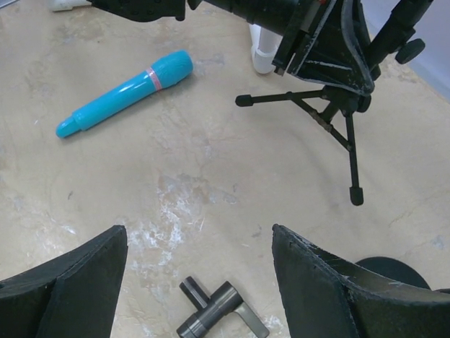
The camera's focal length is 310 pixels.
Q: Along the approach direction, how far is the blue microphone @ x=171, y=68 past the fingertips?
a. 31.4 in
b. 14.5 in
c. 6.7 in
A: b
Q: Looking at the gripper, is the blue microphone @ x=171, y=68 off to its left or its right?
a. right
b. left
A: b
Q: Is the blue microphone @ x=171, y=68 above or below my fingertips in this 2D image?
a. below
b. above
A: b
